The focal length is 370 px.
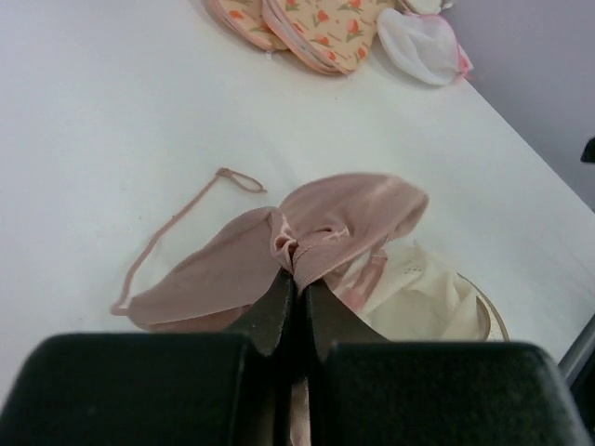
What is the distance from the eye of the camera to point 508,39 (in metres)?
0.619

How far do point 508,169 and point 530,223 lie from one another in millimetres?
92

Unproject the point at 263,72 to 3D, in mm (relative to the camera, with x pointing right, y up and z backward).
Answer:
(-52, 202, -481)

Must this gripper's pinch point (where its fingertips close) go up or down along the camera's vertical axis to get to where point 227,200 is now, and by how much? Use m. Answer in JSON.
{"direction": "up", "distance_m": 0.044}

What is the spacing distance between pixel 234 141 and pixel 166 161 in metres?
0.079

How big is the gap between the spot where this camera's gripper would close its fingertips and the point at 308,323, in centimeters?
6.2

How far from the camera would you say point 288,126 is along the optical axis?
0.447 metres

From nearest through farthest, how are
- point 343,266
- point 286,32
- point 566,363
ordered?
1. point 343,266
2. point 566,363
3. point 286,32

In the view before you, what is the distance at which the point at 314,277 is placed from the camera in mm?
119

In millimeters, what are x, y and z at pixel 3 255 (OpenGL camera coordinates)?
(-238, -24, -287)

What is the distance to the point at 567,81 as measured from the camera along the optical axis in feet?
1.895

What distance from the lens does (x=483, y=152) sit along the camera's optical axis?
1.791 feet

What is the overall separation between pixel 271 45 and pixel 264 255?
41.4cm

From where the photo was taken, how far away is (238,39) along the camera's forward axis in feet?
1.627

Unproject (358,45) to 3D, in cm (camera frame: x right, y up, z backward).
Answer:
(8.2, 26.6, -53.5)

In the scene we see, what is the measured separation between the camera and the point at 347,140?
18.35 inches

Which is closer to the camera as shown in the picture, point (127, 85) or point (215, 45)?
point (127, 85)

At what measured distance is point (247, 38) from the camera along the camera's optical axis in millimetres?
480

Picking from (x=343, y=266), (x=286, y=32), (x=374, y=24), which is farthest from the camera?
(x=374, y=24)

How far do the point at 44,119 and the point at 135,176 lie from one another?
0.350 ft

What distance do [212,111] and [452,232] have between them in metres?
0.323

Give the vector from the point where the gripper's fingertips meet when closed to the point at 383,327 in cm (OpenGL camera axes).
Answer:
(8.0, -8.1, -20.4)

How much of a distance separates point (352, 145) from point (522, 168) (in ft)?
0.955

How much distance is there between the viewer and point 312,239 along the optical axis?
140 mm

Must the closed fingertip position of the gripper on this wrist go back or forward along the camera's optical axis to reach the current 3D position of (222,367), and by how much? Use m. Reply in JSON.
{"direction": "back", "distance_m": 0.116}

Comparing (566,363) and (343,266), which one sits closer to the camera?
(343,266)
